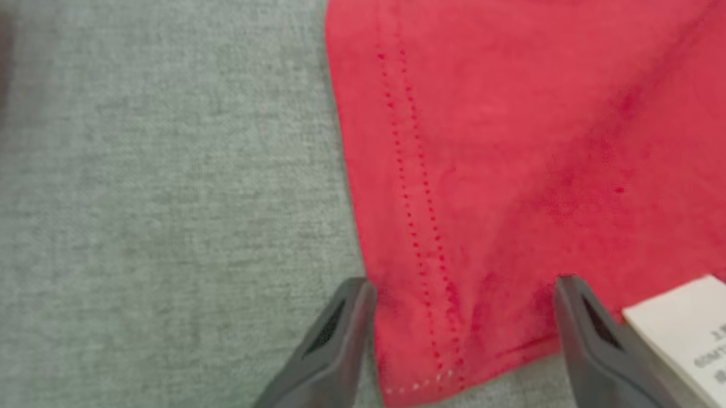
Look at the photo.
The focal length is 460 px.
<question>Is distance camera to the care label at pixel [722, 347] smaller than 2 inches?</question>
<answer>no</answer>
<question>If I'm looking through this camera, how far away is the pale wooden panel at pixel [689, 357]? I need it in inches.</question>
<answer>not in this picture</answer>
